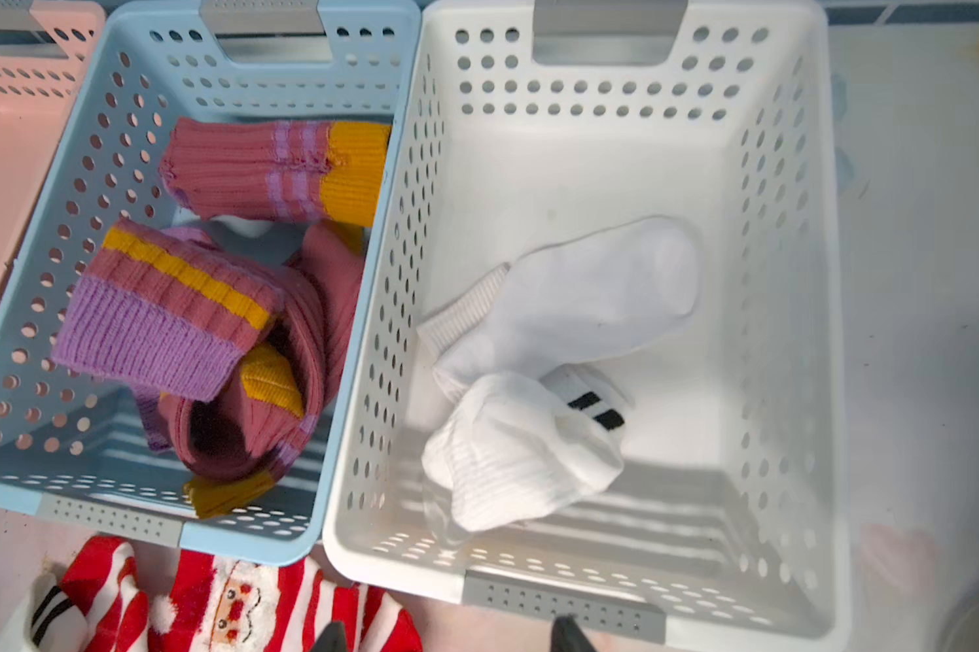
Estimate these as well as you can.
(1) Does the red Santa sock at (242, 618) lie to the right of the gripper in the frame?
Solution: no
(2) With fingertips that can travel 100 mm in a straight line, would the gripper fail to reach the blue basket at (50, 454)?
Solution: yes
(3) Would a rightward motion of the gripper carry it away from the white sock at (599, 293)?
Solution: no
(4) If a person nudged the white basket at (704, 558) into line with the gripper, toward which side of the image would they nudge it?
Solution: left
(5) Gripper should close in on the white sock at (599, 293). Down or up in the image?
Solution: up
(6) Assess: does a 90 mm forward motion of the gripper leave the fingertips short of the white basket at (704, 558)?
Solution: yes
